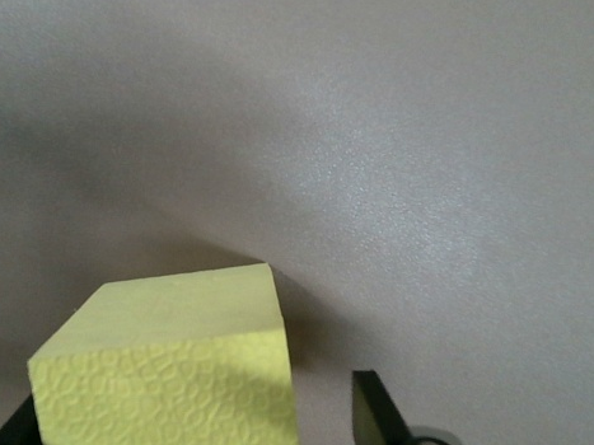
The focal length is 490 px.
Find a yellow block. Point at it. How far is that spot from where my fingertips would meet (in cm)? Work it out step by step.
Where the fingertips would meet: at (213, 382), depth: about 16.4 cm
Yellow block: at (162, 390), depth: about 11.1 cm
Forward = object depth - fingertip depth = 11.1 - 16.4 = -5.3 cm
Right of the fingertips: about -0.8 cm
Down from the fingertips: about -1.7 cm
Straight-line distance = sqrt(forward^2 + right^2 + down^2) = sqrt((-5.3)^2 + (-0.8)^2 + (-1.7)^2) = 5.6 cm
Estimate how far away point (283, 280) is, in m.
0.17
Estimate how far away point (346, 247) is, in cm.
17.2
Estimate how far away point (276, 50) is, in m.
0.17
